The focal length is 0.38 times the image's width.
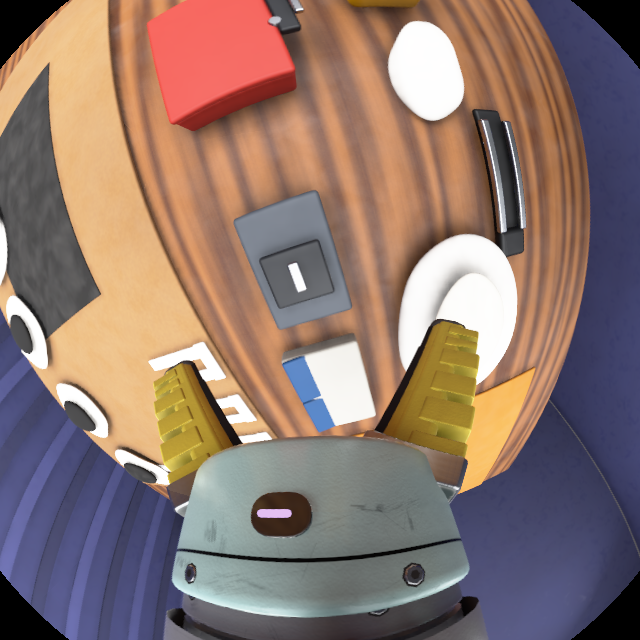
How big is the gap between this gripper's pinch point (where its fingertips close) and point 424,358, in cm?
5.4

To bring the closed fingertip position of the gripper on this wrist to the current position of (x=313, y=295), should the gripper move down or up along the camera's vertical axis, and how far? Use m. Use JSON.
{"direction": "up", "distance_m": 0.045}

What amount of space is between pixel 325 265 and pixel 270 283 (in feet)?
0.169

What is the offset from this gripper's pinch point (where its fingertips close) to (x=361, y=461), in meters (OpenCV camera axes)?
(0.011, 0.002, -0.078)

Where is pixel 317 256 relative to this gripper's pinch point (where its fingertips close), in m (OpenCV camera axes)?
(0.002, -0.077, 0.089)

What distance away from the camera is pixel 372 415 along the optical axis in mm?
327

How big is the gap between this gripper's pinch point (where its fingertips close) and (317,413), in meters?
0.223

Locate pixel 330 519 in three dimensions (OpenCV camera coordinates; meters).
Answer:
(0.002, 0.029, 0.028)

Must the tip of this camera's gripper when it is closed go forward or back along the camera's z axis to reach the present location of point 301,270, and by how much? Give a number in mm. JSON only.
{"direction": "forward", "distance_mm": 94}

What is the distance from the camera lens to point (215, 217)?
21.4cm

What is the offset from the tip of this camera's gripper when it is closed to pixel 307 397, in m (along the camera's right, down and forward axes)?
(-0.012, 0.074, 0.181)

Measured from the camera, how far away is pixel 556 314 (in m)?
0.287

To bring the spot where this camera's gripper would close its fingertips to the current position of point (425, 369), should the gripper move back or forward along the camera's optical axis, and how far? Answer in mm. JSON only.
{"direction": "back", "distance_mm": 39}

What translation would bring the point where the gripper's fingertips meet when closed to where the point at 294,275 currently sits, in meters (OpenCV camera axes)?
(-0.018, -0.061, 0.092)

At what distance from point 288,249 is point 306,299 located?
0.049 metres

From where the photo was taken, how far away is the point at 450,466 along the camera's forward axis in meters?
0.043

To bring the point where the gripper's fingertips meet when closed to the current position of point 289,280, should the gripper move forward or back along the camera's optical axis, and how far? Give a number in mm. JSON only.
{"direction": "forward", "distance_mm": 98}

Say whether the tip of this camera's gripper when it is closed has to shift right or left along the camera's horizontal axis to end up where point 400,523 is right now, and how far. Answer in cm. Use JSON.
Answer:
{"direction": "right", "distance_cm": 1.6}

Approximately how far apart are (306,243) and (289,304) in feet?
0.193

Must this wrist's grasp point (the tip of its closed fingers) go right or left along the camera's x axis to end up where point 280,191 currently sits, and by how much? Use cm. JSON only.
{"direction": "left", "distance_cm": 3.3}
